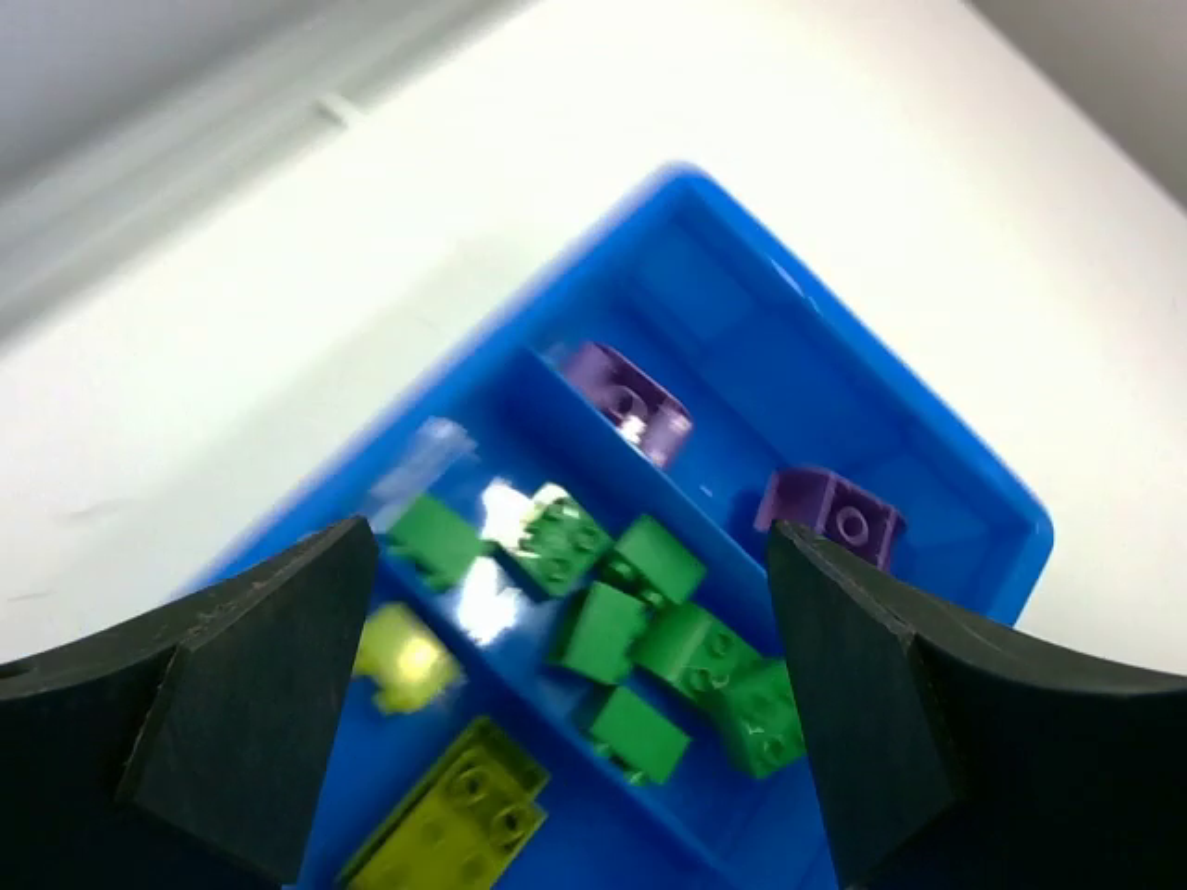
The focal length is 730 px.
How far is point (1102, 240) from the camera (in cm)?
45.5
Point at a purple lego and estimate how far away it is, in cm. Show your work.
Position in the image: (653, 421)
Endpoints: (578, 354), (682, 446)
Apparent span = sqrt((682 - 578)^2 + (446 - 354)^2) = 139 px
Actual span: about 5.7 cm
Depth = focal length * actual span / apparent span = 730 * 5.7 / 139 = 29.9 cm
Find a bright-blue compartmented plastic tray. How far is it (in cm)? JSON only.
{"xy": [681, 282], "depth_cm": 29.5}
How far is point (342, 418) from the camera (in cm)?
28.3
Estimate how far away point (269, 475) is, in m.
0.27
